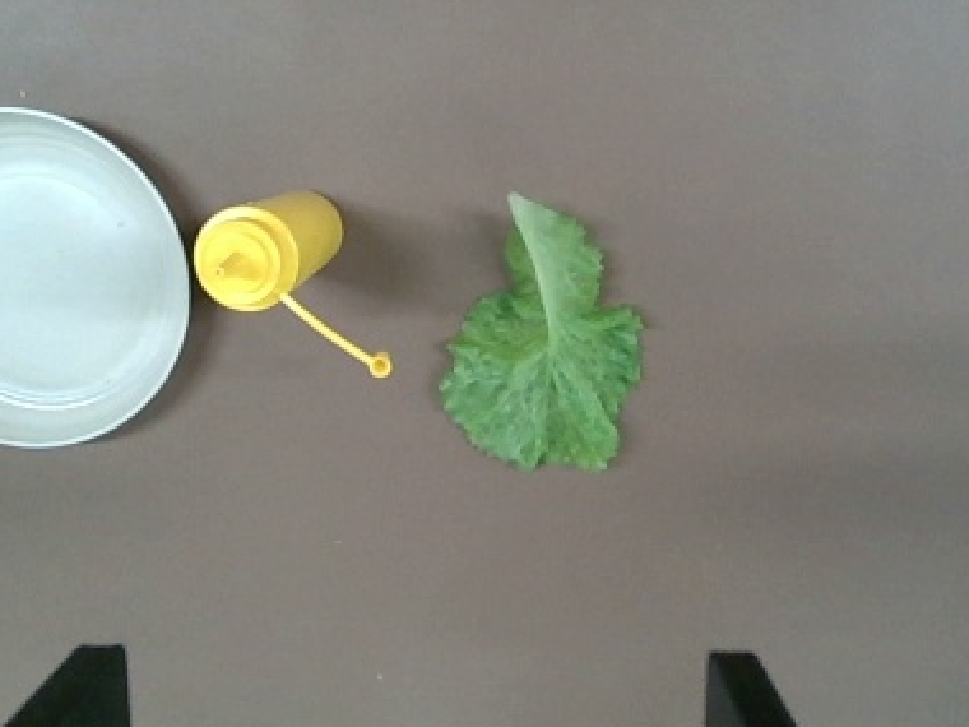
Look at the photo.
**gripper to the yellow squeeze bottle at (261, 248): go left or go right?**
Left.

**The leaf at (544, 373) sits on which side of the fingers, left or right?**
Right for the leaf at (544, 373).

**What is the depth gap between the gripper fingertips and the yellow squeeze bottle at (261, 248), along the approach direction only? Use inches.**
Approximately 10.8 in.

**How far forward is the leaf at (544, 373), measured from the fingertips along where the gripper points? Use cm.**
Roughly 40.9 cm ahead of the tips.

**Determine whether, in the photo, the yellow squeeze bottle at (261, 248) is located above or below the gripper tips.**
In the photo, the yellow squeeze bottle at (261, 248) is above the gripper tips.

